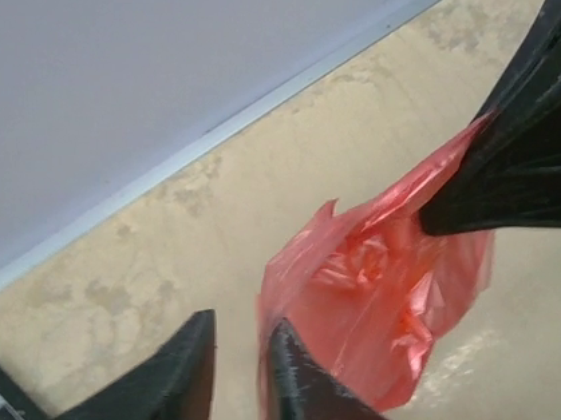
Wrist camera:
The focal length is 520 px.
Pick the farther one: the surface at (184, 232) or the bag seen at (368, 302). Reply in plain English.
Comparing the surface at (184, 232) with the bag seen at (368, 302), the object at greater depth is the surface at (184, 232).
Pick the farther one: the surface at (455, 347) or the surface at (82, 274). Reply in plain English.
Comparing the surface at (455, 347) with the surface at (82, 274), the object at greater depth is the surface at (82, 274).
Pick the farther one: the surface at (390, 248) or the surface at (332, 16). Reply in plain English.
Comparing the surface at (390, 248) with the surface at (332, 16), the object at greater depth is the surface at (332, 16).
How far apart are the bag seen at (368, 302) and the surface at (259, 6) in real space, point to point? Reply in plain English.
The estimated distance from the surface at (259, 6) to the bag seen at (368, 302) is 424 mm.
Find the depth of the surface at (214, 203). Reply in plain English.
The surface at (214, 203) has a depth from the camera of 518 mm.
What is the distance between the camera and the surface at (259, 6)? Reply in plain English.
The z-distance from the camera to the surface at (259, 6) is 525 mm.
